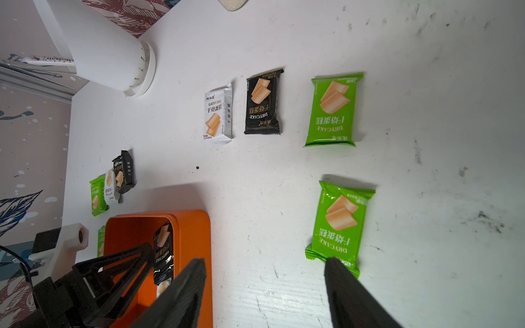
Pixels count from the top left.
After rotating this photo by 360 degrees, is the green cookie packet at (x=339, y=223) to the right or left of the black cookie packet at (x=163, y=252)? Right
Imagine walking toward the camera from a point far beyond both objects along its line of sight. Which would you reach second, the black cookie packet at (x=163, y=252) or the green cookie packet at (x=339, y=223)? The green cookie packet
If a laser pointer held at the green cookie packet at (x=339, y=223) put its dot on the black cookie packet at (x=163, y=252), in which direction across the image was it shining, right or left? Left
